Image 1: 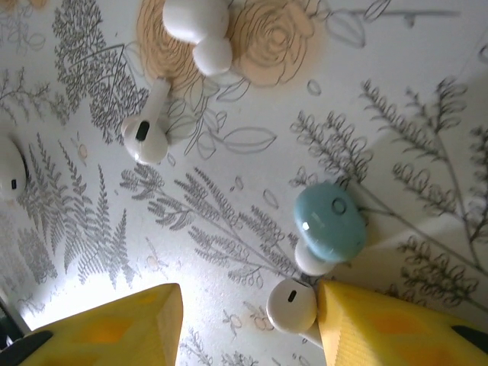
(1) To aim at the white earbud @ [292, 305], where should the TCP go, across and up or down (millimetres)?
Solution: 13 millimeters to the right, then 3 millimeters down
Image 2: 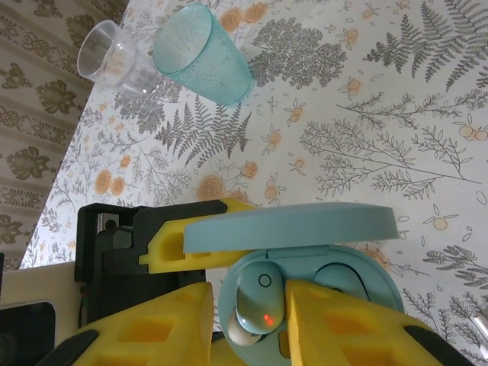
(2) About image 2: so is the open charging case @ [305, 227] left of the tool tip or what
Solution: no
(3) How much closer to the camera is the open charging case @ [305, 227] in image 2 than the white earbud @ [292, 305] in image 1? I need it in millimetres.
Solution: 29 millimeters
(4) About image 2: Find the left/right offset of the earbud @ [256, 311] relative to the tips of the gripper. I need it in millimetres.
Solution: 2 millimeters to the right
